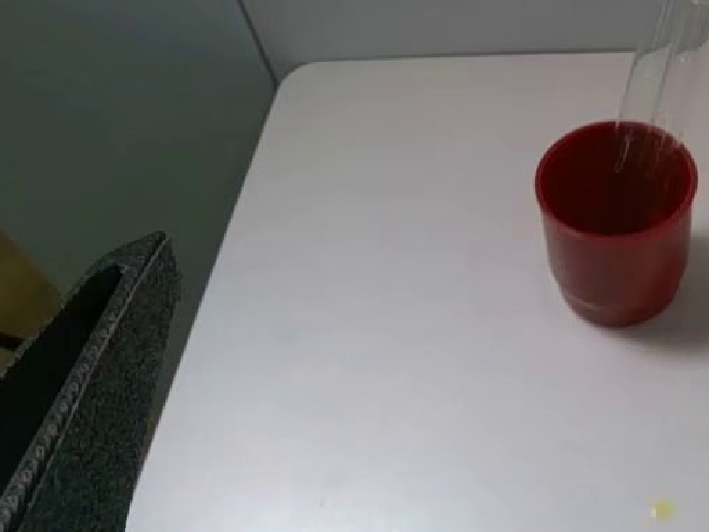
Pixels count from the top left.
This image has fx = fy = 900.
what depth is the point at (490, 359) at
[A] 9.5 inches [B] 20.1 inches
Answer:
[B]
In this picture, how far from the camera is the point at (488, 370)?
[A] 35.1 inches [B] 19.9 inches [C] 108.8 inches [D] 61.8 inches
Answer:
[B]
What's the camera's distance to the point at (593, 194)?
[A] 5.1 inches [B] 10.0 inches [C] 2.6 inches [D] 19.6 inches
Answer:
[D]
Nearer to camera: the point at (226, 420), or the point at (575, 453)?
[A] the point at (226, 420) [B] the point at (575, 453)
Answer:
[B]
Using depth, how far is the point at (575, 453) from the point at (490, 359)?
[A] 3.0 inches [B] 6.3 inches
Answer:
[A]
Work out how far the point at (565, 190) is from the camera's viewpoint.
[A] 40.5 inches [B] 184.2 inches [C] 19.0 inches [D] 86.4 inches
Answer:
[C]
